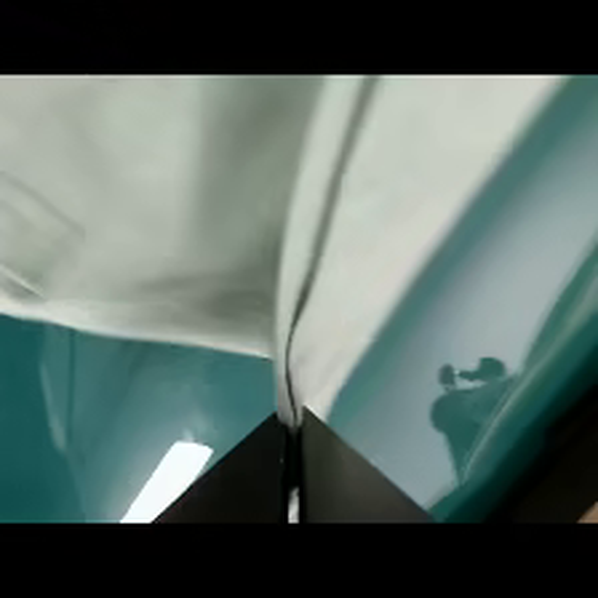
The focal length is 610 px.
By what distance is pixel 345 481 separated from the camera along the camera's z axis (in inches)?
4.63

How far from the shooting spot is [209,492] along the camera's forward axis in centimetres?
11.4

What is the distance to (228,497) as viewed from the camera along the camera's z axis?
0.368 ft

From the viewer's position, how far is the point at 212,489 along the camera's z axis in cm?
11.6

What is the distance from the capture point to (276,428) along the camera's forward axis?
14.8 cm

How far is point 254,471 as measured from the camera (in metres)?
0.123

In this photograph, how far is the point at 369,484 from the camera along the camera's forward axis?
4.59 inches
